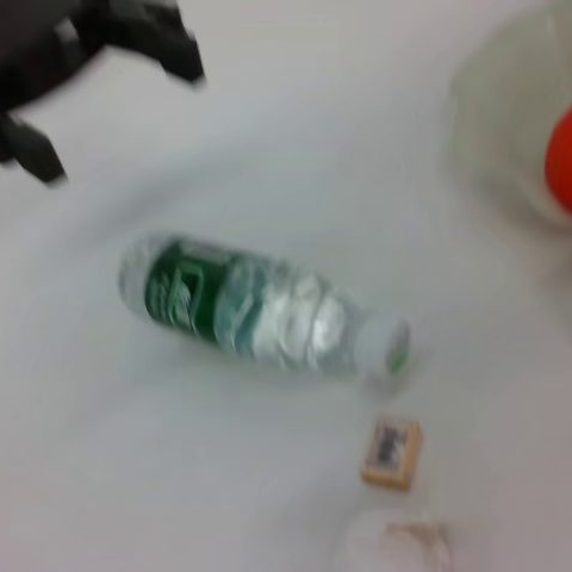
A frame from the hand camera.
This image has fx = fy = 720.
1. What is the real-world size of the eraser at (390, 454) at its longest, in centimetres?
close to 3.4 cm
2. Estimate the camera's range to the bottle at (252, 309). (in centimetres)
38.4 cm, roughly.
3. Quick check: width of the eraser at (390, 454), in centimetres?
About 2.3 cm across.
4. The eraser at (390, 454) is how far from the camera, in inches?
13.6 in.
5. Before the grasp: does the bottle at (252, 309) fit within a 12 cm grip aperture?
Yes.
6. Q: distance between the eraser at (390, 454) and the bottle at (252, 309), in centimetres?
Around 10.2 cm.
